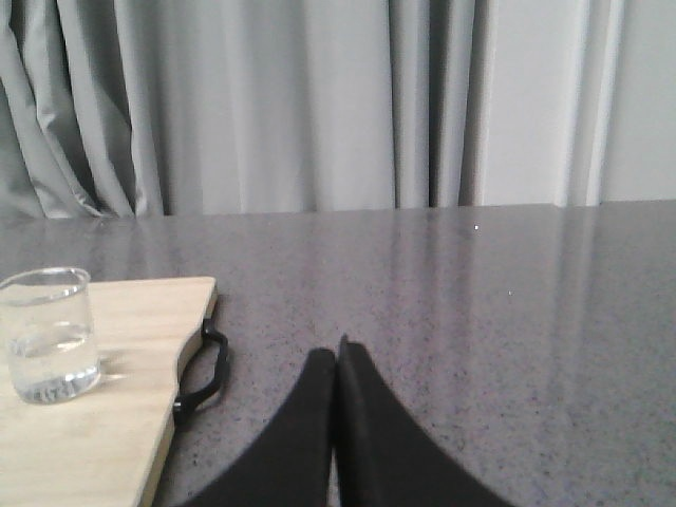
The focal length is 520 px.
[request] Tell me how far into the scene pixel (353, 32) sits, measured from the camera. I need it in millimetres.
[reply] 716 millimetres
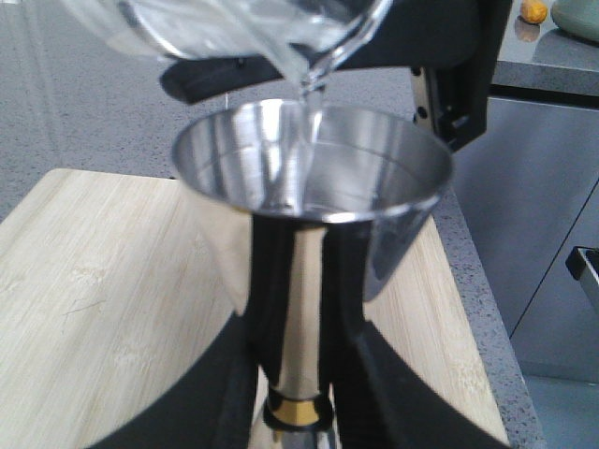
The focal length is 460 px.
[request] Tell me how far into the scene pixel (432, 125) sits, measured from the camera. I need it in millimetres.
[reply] 154 millimetres
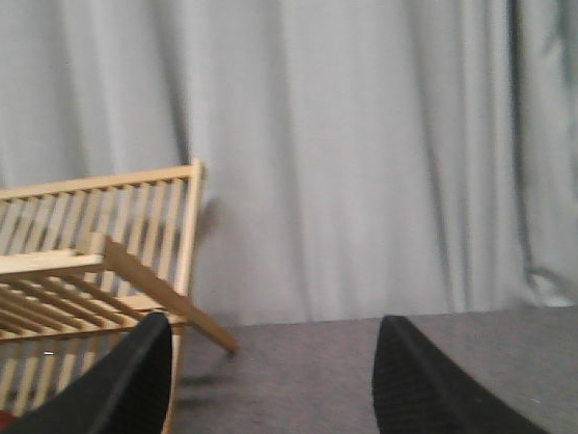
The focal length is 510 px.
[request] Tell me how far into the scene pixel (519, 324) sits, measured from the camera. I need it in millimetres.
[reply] 679 millimetres
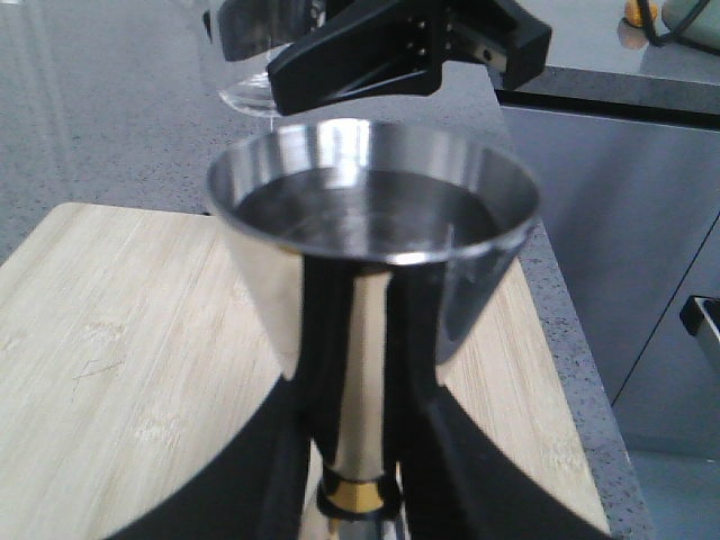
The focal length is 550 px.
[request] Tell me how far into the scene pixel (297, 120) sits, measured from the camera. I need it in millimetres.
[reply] 510 millimetres
